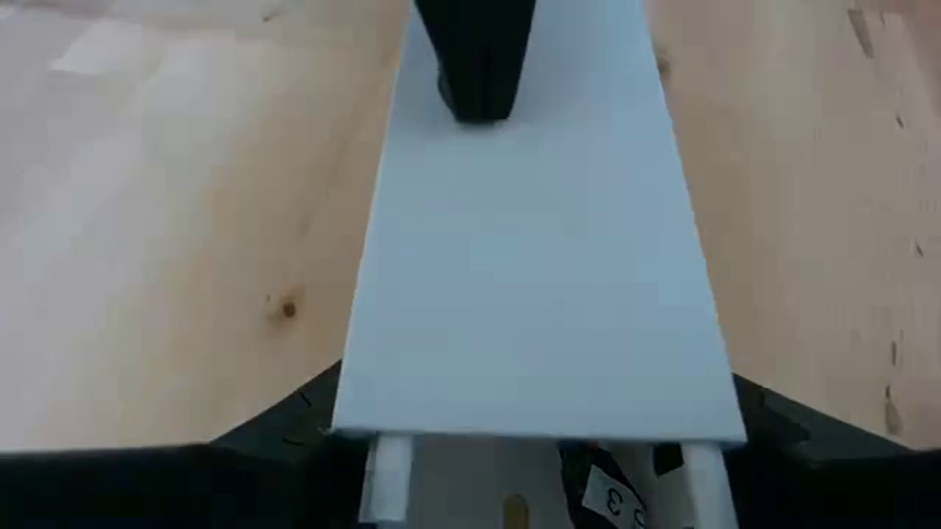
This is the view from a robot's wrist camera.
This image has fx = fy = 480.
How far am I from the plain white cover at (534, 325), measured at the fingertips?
The plain white cover at (534, 325) is 3.9 cm away.
